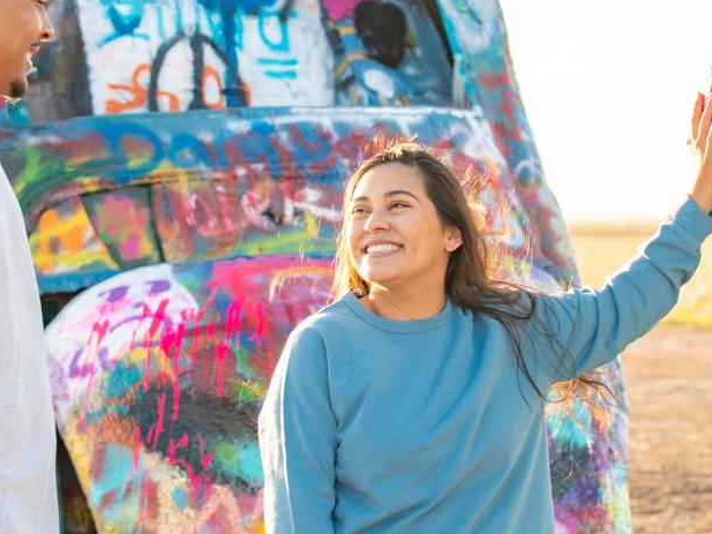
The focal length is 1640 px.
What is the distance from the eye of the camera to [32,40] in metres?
2.32

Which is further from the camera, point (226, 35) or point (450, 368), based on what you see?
point (226, 35)

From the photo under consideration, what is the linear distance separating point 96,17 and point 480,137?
1.09 m

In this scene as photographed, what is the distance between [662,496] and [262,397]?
171 inches

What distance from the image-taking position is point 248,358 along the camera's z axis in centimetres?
353

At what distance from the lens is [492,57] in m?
4.44

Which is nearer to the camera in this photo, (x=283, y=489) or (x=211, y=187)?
(x=283, y=489)

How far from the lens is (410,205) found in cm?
250

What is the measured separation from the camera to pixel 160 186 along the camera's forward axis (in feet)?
12.5

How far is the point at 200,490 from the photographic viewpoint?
3480mm

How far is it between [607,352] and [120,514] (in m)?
1.34

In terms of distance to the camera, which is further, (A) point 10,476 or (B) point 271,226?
(B) point 271,226

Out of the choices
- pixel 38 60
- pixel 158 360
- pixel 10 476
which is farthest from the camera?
pixel 38 60

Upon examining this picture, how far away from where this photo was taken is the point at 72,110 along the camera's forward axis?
430cm

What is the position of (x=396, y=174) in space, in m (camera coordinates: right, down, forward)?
(0.06, -0.14, 2.53)

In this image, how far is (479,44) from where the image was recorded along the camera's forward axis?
175 inches

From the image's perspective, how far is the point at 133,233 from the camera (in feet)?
12.4

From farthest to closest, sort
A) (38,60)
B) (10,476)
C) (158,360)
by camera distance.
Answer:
1. (38,60)
2. (158,360)
3. (10,476)

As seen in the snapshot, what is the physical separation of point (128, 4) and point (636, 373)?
9.11 m

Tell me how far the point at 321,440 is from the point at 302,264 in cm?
138

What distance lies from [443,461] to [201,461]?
1235 millimetres

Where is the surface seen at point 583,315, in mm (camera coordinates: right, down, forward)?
(350, 75, 2522)

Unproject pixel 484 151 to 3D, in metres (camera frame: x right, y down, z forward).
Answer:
(0.32, -0.29, 4.13)
